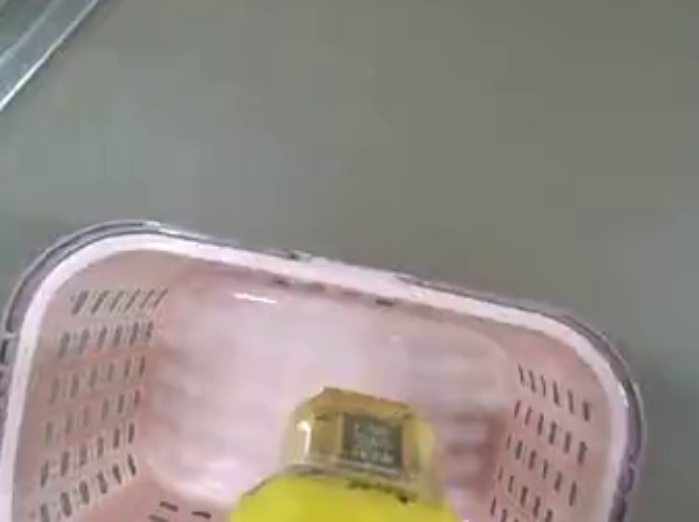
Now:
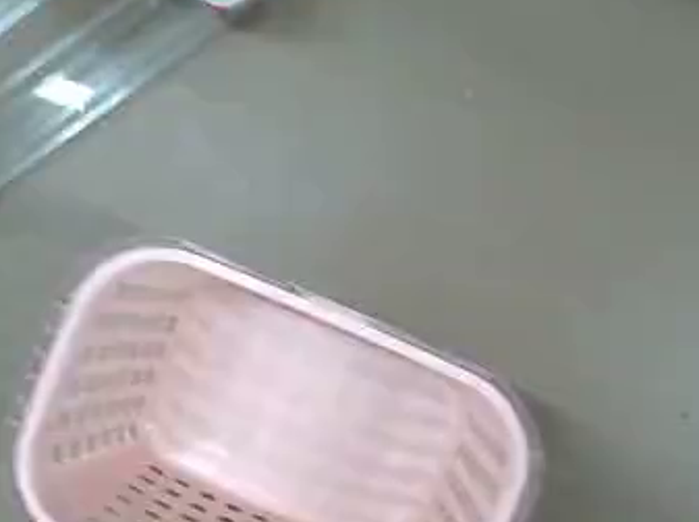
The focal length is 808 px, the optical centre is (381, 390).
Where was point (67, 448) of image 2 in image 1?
[56, 507]
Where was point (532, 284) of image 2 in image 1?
[558, 199]
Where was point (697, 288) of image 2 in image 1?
out of view
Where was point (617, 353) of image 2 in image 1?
[671, 259]
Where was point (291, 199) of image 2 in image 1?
[257, 156]
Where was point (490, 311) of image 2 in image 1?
[516, 241]
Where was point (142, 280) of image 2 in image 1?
[102, 283]
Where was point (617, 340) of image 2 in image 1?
[668, 244]
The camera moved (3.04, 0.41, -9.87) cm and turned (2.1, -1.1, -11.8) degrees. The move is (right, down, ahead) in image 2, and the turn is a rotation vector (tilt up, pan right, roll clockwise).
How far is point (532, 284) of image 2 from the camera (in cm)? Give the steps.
In image 1: (558, 199)
Lens distortion: small
Corrected for the turn = (558, 199) rotated by (-2.1, 1.1, 11.8) degrees = (605, 271)
Shift in x = 605 − 532 = 73 px
Pixels from centre = 605 − 381 = 224 px
Depth = (focal length × move right − pixels from centre × move ahead) / shift = (808 × 3.04 − 224 × (-9.87)) / 73 = (2456.32 − (-2210.88)) / 73 = 4667.2 / 73 = 63.9 cm
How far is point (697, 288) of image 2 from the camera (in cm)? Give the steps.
In image 1: out of view, so can't triangulate
Depth ≈ 62.7 cm
